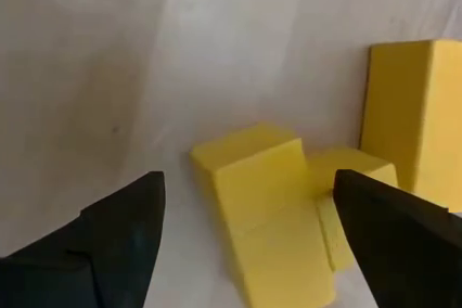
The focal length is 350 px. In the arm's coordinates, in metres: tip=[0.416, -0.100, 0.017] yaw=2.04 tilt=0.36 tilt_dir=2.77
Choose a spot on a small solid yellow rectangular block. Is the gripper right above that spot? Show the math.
Small solid yellow rectangular block: at (252, 170)
Spot straight below the gripper: (250, 183)
Gap right in the picture: about -0.001 m
Gap up in the picture: about 0.006 m
Picture right, in the arm's axes = (cos(yaw), sin(yaw)) = (cos(2.04), sin(2.04)) = (-0.452, 0.892)
Picture up, in the arm's axes = (-sin(yaw), cos(yaw)) = (-0.892, -0.452)
Move = gap right * picture right + gap up * picture up = -0.001 * (-0.452, 0.892) + 0.006 * (-0.892, -0.452) = (-0.005, -0.004) m
Target = tip + move = (0.416, -0.100) + (-0.005, -0.004) = (0.411, -0.104) m
Distance to move = sqrt((-0.005)^2 + (-0.004)^2) = 0.006 m
Lined up (within 0.02 m)? 0.006 < 0.02, so yes
